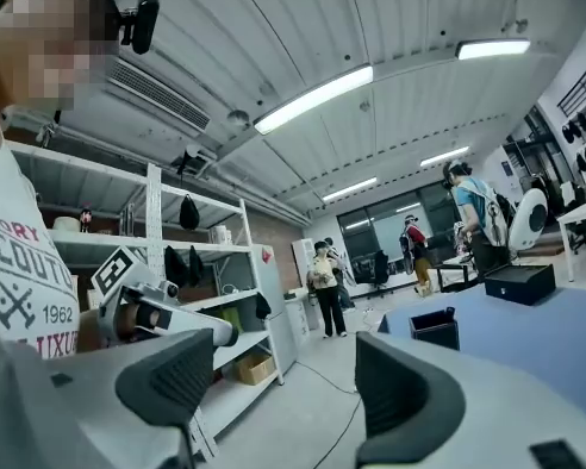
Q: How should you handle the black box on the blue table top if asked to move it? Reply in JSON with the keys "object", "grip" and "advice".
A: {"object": "black box", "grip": "gentle but firm, on opposite sides", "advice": "Keep it level and lift slowly in case there is something inside."}
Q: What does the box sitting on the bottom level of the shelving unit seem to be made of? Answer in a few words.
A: Brown cardboard
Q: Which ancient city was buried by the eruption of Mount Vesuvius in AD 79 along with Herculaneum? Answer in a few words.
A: Pompeii
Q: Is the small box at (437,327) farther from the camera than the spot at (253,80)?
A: No
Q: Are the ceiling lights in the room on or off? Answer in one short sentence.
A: The ceiling lights are switched on.
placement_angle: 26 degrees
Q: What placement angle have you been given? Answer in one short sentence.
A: The placement angle is 26 degrees.
